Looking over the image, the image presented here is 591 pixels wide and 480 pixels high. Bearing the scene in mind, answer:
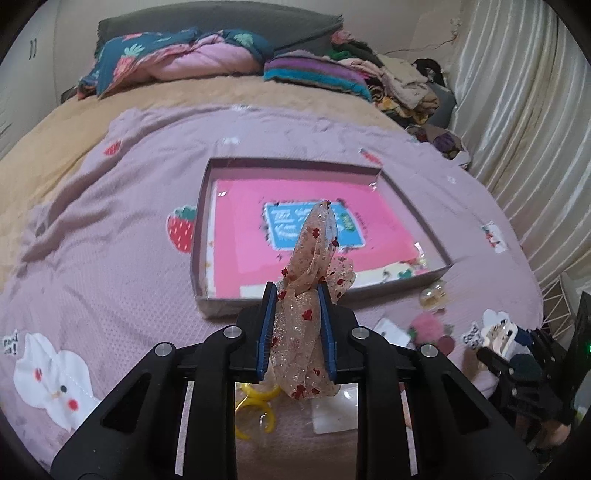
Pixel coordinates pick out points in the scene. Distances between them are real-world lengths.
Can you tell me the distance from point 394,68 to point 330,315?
2071mm

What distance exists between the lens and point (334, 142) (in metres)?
0.496

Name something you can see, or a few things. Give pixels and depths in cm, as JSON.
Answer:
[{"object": "sheer beige red-dotted bow", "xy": [310, 273], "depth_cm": 11.8}, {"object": "shallow pink-lined box", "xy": [199, 236], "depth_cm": 22.2}]

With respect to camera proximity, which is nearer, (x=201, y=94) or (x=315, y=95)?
(x=201, y=94)

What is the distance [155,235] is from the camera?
0.769 ft

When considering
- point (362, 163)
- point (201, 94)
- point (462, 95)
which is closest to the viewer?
point (362, 163)

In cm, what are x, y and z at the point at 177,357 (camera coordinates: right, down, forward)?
(-3.9, 4.1, 6.0)

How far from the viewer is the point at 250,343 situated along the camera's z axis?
7.1cm

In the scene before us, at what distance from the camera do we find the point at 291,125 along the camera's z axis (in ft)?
1.705

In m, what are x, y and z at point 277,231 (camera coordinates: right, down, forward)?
(-0.022, -0.005, 0.277)

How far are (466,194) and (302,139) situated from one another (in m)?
0.471

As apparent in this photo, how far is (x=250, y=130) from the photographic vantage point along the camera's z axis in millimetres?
453

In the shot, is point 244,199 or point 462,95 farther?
point 462,95

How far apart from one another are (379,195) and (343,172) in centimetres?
7.8

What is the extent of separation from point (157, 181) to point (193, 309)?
0.676 feet

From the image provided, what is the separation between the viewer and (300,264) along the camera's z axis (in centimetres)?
12.0

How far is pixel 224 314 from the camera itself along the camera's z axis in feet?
0.614

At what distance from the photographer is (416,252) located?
0.998ft
